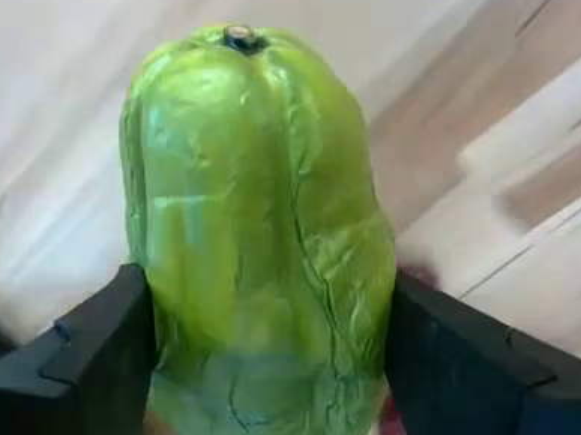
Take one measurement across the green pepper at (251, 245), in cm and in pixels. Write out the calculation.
True span ≈ 5.3 cm
Edge pixels: (129, 258), (392, 232)
Span in the image = √((392 − 129)² + (258 − 232)²) = 264 px
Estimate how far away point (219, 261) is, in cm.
8.5
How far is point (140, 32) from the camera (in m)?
0.189
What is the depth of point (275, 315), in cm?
8.7
